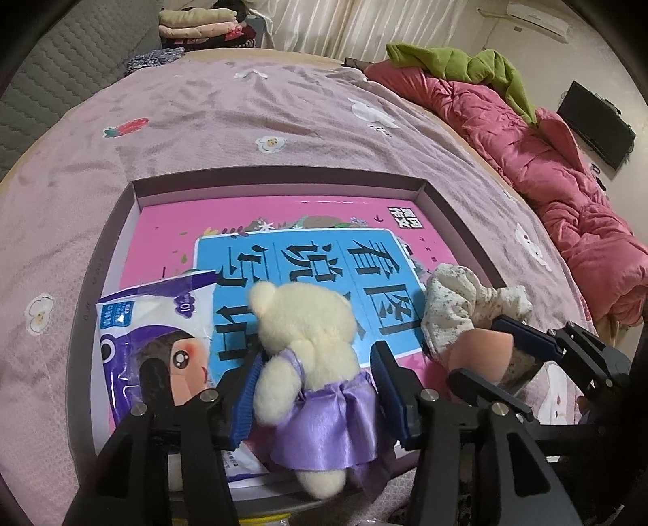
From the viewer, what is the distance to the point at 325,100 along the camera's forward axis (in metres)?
0.381

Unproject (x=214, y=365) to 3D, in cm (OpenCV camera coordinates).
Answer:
(-5.8, 4.5, 12.1)

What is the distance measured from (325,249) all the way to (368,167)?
0.149m

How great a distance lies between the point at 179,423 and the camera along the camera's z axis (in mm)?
62

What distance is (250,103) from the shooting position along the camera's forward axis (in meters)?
0.308

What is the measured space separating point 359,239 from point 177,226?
0.149 meters

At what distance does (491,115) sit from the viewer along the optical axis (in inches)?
20.98

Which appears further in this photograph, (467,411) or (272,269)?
(272,269)

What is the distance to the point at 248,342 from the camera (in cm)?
13.3

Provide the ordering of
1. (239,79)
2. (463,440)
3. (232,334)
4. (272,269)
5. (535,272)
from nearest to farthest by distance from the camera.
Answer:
(463,440), (232,334), (272,269), (535,272), (239,79)

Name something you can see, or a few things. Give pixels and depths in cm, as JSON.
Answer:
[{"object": "plush bear", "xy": [308, 344], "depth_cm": 10.1}, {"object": "tray", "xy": [280, 180], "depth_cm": 20.5}]

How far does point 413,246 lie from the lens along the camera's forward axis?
215mm

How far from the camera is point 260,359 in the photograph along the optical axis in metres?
0.103

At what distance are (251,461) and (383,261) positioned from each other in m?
0.165

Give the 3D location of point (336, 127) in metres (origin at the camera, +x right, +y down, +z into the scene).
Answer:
(0.022, -0.229, 0.316)

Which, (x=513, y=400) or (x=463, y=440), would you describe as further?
(x=513, y=400)

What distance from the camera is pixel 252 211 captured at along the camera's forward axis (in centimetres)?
19.6

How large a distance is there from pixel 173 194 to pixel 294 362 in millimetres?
179
